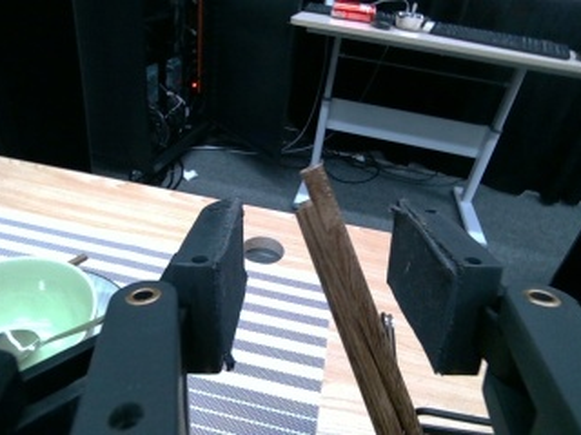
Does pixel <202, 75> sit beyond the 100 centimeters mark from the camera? yes
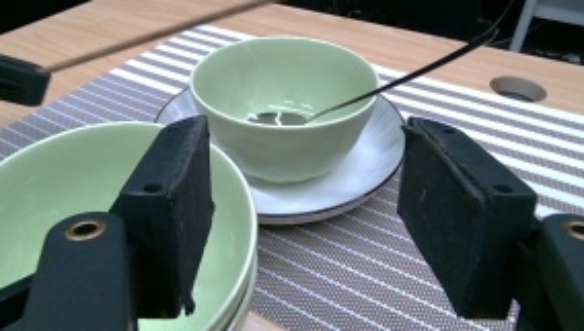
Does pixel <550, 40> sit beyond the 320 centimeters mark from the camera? no
